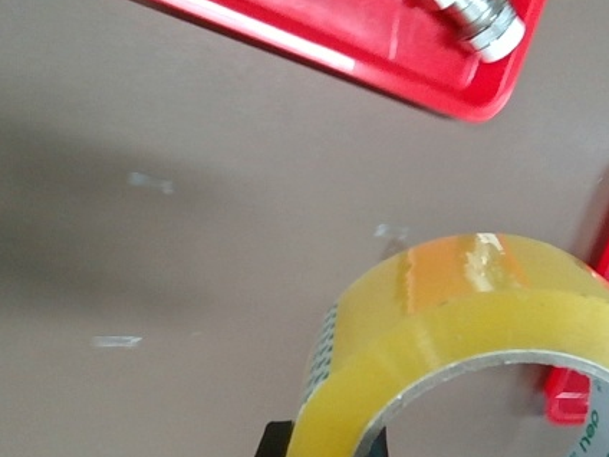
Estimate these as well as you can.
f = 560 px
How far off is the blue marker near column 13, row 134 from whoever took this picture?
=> no blue marker in this image
Estimate how far from the lens the roll near column 513, row 394 is.
=> 0.649m
